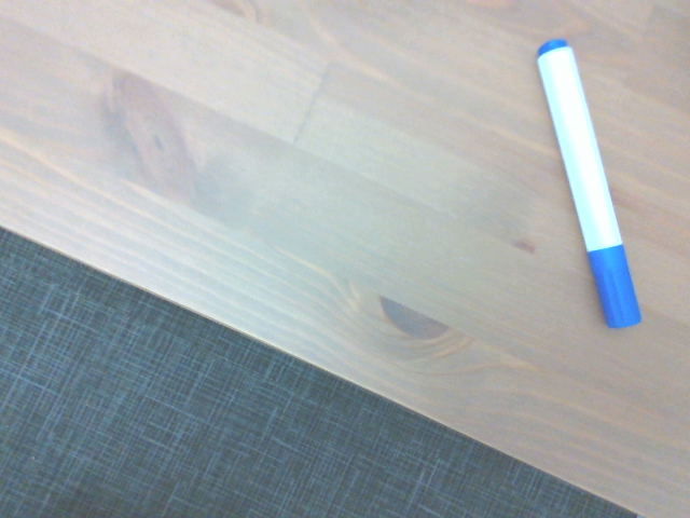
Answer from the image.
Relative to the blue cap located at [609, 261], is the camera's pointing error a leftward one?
yes
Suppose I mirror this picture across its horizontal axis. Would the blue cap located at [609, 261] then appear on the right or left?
right
